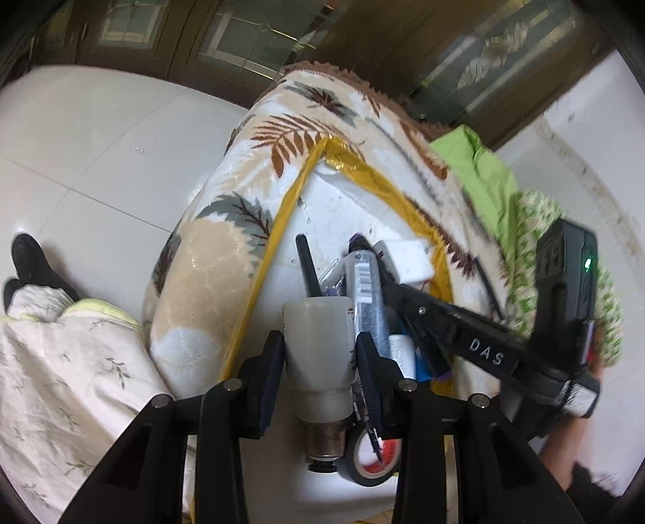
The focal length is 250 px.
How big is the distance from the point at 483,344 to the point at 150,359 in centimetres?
18.8

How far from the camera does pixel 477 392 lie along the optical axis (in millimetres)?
267

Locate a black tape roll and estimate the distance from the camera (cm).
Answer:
[363, 472], 12.4 cm

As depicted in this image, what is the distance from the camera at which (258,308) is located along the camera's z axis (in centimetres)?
14.7

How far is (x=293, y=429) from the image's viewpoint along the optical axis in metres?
0.127

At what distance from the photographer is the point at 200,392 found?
123mm

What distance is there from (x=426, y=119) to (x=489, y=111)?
34.2cm

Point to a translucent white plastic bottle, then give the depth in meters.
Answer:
(317,323), 0.105 meters

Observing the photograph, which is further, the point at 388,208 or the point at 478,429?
the point at 388,208

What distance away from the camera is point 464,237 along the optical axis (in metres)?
0.401

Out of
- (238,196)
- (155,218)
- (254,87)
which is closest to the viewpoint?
(238,196)

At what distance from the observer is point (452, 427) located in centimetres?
6.3

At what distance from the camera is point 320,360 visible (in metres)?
0.102

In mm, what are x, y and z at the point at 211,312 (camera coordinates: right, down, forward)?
(-69, 26, 146)

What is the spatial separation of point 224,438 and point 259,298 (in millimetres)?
103

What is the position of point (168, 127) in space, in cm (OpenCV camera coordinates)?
(-58.4, -55.7, 70.3)

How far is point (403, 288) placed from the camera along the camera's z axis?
17.4cm

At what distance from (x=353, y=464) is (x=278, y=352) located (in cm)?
10.0

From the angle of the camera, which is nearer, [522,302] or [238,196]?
[238,196]
